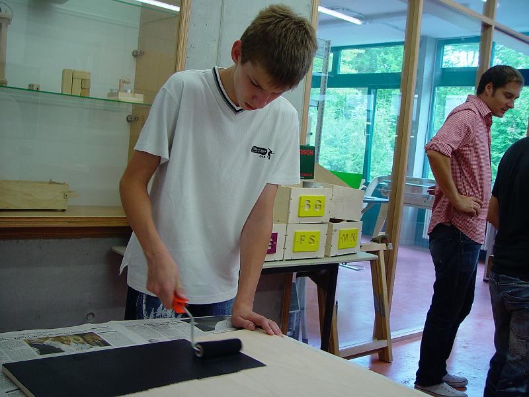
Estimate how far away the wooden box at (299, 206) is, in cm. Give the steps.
Opposite edges: (274, 204), (330, 204)
Physical size ≈ 27.1 cm
Apparent size = 330 − 274 = 56 px
Focal length ≈ 570 px
Distance = focal length × physical size ÷ apparent size = 570 × 27.1 ÷ 56 = 275.8 cm
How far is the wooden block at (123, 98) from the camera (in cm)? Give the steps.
Opposite edges: (107, 95), (143, 99)
Physical size ≈ 16.7 cm
Apparent size = √((143 − 107)² + (99 − 95)²) = 36 px
Distance = focal length × physical size ÷ apparent size = 570 × 16.7 ÷ 36 = 264.4 cm
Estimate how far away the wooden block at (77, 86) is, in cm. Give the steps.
Opposite edges: (77, 78), (75, 95)
Physical size ≈ 7.5 cm
Apparent size = √((77 − 75)² + (95 − 78)²) = 17 px
Distance = focal length × physical size ÷ apparent size = 570 × 7.5 ÷ 17 = 251.5 cm
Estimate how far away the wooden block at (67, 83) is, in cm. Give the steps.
Opposite edges: (67, 68), (65, 94)
Physical size ≈ 11.0 cm
Apparent size = √((67 − 65)² + (94 − 68)²) = 26 px
Distance = focal length × physical size ÷ apparent size = 570 × 11.0 ÷ 26 = 241.2 cm
